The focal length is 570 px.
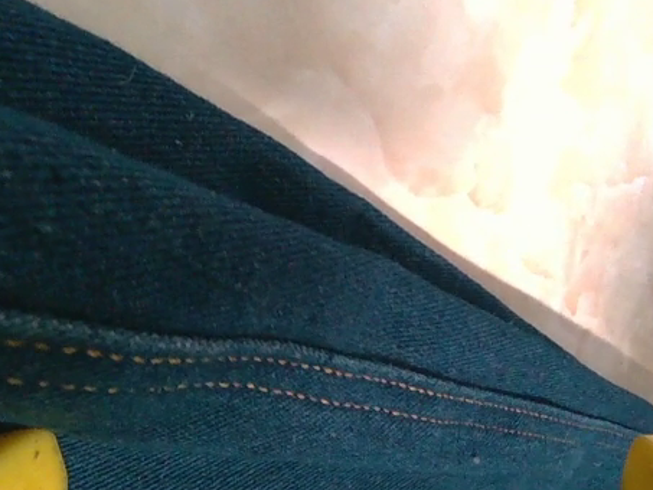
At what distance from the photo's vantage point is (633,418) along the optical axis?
217 mm

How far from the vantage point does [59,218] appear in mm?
69

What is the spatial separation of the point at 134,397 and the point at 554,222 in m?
0.152

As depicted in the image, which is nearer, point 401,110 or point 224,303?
point 224,303

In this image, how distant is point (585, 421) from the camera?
7.22 inches

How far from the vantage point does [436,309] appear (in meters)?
0.125

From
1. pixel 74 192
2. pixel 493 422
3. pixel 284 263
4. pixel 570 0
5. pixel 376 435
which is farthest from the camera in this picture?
pixel 570 0

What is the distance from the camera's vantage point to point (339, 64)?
0.119 metres

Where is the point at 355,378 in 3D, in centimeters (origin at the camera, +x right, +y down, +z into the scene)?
(0.5, 2.5, 10.6)

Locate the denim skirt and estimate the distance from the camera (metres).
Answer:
(173, 265), 0.079 metres

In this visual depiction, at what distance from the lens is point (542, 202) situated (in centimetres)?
18.0

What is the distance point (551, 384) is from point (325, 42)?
11.6 cm

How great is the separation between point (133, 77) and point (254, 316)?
4.1cm

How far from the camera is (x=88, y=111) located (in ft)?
0.269

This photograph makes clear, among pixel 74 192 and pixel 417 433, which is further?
pixel 417 433

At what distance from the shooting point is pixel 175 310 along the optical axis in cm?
8.0

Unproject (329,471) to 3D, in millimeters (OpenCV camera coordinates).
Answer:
(1, 52, 129)
